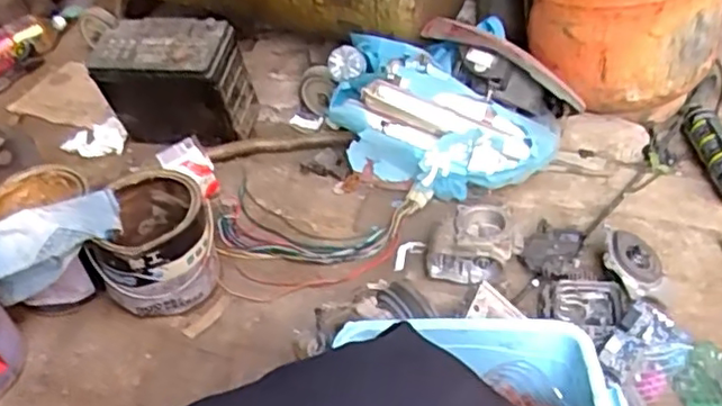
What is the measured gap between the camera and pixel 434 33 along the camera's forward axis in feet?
3.807

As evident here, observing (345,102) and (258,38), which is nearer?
(345,102)

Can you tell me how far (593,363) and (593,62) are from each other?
555 mm

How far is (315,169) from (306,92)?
0.744ft

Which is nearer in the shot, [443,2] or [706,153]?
[706,153]

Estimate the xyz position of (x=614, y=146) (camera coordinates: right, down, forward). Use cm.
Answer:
(40.6, -9.0, 110.0)

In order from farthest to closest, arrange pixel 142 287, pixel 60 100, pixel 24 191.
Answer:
pixel 60 100 > pixel 24 191 > pixel 142 287

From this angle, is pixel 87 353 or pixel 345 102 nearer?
pixel 87 353

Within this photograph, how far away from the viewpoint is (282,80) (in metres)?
1.429

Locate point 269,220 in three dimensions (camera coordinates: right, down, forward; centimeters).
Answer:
(-15.2, 3.0, 112.5)

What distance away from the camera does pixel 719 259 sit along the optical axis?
0.930 m

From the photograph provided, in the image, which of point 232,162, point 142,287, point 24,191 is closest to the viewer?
point 142,287

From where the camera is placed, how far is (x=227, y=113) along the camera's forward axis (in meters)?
1.205

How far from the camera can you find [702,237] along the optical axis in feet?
3.151

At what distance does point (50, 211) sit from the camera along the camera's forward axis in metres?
0.910

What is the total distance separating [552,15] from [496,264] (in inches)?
16.46

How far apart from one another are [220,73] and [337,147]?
247mm

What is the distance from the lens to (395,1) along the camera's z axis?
3.760ft

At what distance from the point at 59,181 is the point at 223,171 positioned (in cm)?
28.9

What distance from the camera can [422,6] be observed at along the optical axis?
4.186ft

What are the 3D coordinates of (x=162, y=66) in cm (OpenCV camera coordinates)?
(-33.4, -22.9, 113.9)

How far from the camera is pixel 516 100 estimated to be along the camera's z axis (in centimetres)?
109.7

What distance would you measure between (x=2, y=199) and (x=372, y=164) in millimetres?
566
